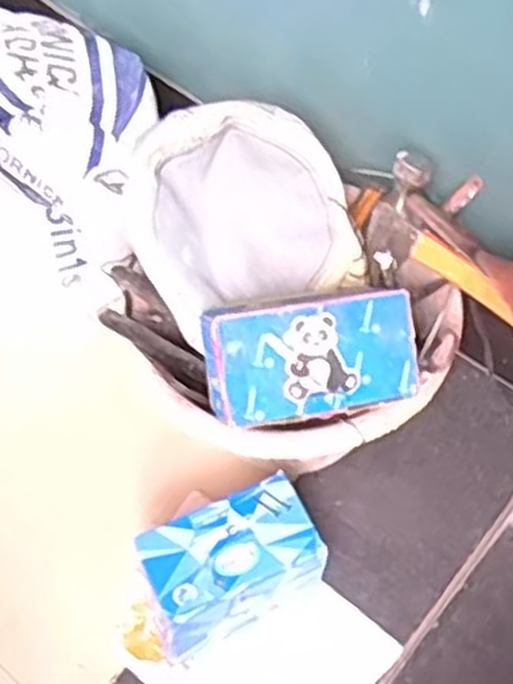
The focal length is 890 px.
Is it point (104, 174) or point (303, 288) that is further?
point (104, 174)

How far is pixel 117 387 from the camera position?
32.95 inches

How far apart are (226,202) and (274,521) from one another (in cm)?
24.2

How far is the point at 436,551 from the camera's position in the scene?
0.745 metres

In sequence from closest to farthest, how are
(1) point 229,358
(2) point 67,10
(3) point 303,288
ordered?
1. (1) point 229,358
2. (3) point 303,288
3. (2) point 67,10

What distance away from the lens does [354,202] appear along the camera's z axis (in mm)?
743

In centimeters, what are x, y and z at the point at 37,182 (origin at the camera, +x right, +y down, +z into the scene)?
(-18.3, -13.3, 75.7)

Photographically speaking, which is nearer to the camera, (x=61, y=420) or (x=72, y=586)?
(x=72, y=586)

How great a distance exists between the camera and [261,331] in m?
0.592

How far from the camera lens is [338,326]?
0.603 m

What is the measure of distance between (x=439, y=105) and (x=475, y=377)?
0.932 ft

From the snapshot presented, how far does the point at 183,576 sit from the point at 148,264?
0.737 ft

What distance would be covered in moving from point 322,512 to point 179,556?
166mm

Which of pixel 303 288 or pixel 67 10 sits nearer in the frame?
pixel 303 288

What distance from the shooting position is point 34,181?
2.483 ft

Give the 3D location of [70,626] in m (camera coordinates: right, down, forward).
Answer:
(-0.147, 0.227, 0.709)

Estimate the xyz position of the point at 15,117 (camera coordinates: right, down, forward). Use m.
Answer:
(-0.205, -0.191, 0.775)

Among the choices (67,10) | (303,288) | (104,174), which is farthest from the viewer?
(67,10)

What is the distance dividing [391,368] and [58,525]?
0.336 metres

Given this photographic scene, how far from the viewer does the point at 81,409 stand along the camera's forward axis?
83.3cm

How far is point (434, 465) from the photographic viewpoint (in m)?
0.799

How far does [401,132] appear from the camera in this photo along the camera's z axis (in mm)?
715
